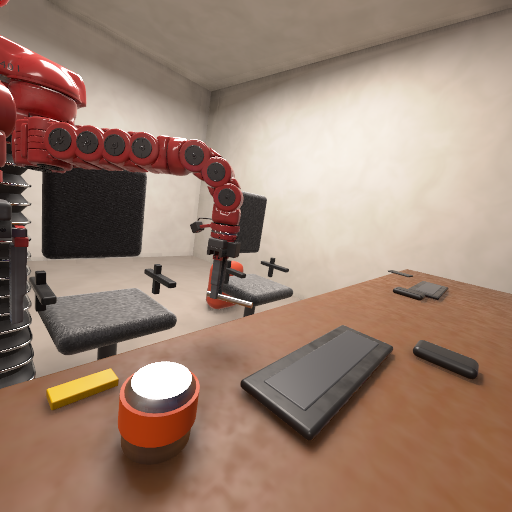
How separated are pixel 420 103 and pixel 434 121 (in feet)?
0.782

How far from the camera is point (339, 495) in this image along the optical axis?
31.7 cm

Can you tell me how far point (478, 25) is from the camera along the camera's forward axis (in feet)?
7.314

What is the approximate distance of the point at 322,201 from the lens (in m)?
3.242

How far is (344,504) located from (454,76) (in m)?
3.263

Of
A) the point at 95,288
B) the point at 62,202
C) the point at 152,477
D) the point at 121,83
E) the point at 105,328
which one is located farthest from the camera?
the point at 121,83

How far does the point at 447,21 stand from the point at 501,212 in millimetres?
1771

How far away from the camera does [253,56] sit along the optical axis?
3.331m

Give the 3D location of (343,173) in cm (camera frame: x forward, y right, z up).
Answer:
(305.4, 102.6, 96.7)

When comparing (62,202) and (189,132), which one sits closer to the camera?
(62,202)

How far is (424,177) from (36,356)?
11.170 ft

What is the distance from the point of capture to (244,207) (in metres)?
2.127

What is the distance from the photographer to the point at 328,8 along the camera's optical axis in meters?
2.389

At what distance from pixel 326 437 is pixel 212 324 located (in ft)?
6.761

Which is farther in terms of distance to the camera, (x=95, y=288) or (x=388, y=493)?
(x=95, y=288)

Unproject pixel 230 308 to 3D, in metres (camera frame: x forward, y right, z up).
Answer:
(2.796, -0.274, -0.563)

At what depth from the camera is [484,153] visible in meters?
2.229

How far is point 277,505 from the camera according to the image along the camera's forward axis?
295 millimetres

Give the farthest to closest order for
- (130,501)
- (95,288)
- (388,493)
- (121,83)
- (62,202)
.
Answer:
(121,83) > (95,288) > (62,202) > (388,493) > (130,501)

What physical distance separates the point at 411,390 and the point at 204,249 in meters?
4.514

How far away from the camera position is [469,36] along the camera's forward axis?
2270 millimetres

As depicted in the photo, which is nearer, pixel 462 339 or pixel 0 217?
pixel 0 217

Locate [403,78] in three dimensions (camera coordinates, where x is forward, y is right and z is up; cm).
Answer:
(261.5, 148.0, 178.1)
